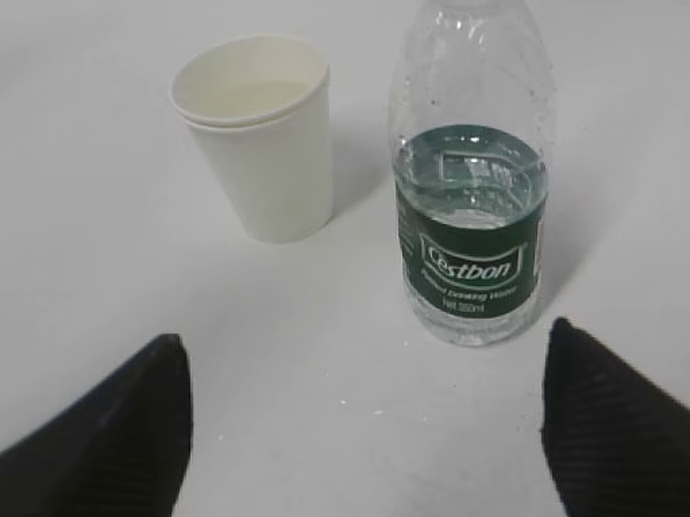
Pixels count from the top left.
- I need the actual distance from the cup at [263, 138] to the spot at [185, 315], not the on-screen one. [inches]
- about 3.9 in
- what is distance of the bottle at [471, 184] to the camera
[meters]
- about 0.226 m
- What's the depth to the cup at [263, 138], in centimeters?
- about 29.2 cm
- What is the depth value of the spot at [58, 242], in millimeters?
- about 384 mm
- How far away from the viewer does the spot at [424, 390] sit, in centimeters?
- about 28.1 cm
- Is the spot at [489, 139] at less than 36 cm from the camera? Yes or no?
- yes
